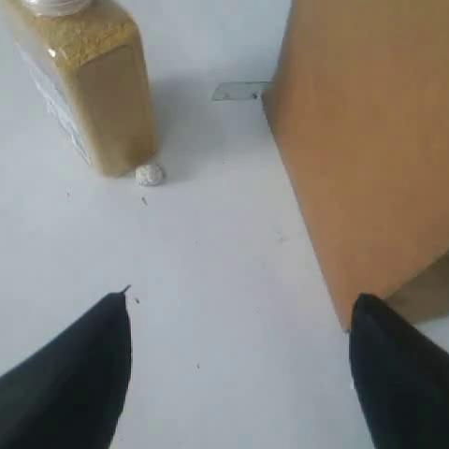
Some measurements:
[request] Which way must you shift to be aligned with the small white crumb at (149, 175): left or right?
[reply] left
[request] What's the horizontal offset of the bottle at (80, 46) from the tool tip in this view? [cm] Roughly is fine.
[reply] 8 cm left
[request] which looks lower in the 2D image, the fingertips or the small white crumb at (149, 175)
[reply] the fingertips
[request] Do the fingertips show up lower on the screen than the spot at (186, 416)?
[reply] no
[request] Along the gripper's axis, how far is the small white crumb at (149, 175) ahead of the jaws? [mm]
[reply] approximately 223 mm
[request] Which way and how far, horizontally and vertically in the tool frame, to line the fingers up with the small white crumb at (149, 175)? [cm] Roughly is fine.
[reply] 7 cm left; 3 cm down
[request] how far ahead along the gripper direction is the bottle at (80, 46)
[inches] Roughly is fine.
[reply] approximately 6 in
